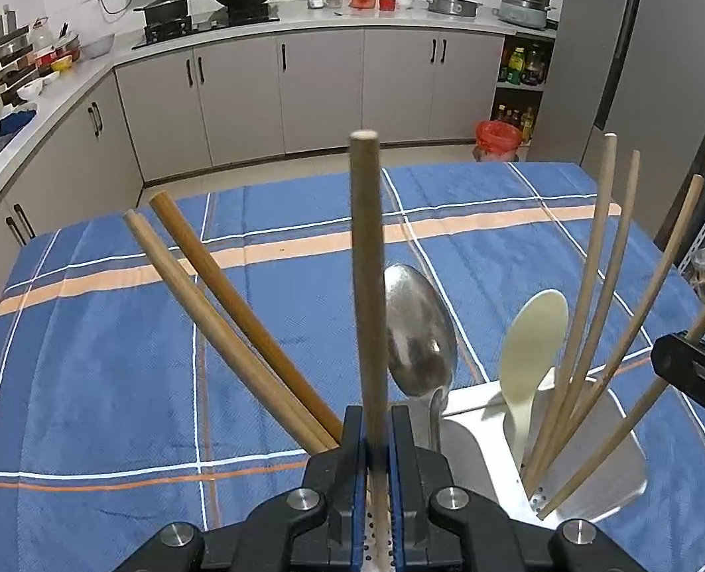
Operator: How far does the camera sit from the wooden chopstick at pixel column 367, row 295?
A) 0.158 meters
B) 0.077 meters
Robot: B)
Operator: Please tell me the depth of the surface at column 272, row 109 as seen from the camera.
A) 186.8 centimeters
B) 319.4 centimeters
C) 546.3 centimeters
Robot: A)
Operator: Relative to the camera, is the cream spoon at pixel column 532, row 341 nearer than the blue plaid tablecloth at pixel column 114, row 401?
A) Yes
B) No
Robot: A)
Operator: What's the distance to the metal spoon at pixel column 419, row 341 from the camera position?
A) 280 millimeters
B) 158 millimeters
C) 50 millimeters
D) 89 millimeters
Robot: B)
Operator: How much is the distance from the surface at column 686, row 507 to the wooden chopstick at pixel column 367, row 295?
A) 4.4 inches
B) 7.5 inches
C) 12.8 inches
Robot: C)
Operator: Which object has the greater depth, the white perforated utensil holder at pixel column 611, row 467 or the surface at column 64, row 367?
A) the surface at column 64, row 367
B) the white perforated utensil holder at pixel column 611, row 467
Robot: A)
